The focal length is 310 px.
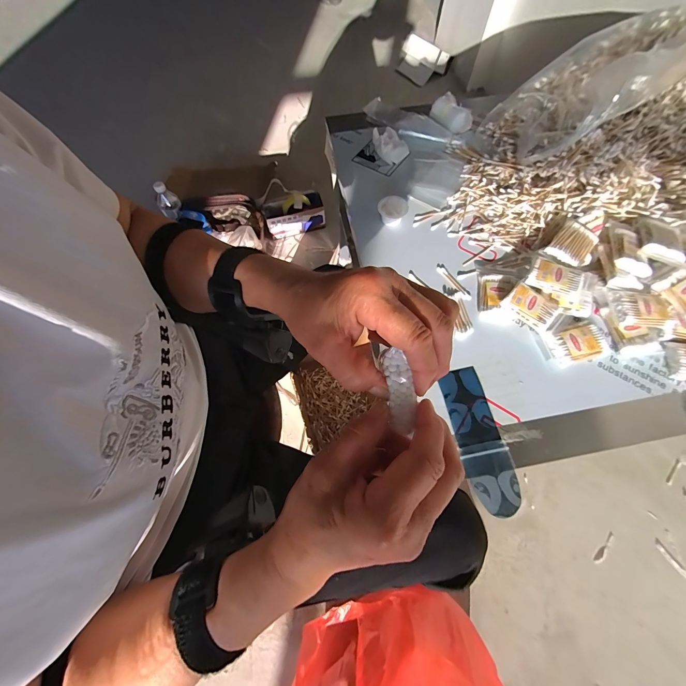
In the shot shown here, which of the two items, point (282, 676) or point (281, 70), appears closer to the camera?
point (282, 676)

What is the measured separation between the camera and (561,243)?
498mm

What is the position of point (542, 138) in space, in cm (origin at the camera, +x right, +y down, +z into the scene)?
(37.1, -37.9, 57.3)

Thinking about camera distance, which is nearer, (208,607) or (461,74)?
(208,607)

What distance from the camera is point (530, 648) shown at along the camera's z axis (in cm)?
68.2

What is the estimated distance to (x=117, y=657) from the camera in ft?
0.60

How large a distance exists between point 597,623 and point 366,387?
0.96 meters

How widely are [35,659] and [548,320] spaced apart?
0.58 m

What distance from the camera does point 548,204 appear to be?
54.1 centimetres

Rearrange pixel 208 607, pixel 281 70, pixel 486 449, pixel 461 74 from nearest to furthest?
pixel 208 607 → pixel 486 449 → pixel 461 74 → pixel 281 70

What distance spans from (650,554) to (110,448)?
113.8cm

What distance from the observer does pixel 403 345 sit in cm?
17.8

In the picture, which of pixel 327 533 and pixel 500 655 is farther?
pixel 500 655

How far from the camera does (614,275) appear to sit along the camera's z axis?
1.542 ft

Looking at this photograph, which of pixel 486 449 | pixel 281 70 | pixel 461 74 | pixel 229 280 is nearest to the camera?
pixel 229 280

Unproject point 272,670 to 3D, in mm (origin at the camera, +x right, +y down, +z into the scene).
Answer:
(-151, 706, 666)

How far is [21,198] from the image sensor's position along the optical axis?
0.16 metres

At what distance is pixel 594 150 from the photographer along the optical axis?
534 mm

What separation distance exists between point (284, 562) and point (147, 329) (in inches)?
6.61

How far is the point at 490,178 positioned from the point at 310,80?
1.41 m

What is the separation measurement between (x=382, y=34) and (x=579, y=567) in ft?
7.87

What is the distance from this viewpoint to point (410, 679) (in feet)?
1.47

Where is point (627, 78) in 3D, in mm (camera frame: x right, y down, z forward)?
(462, -430, 502)
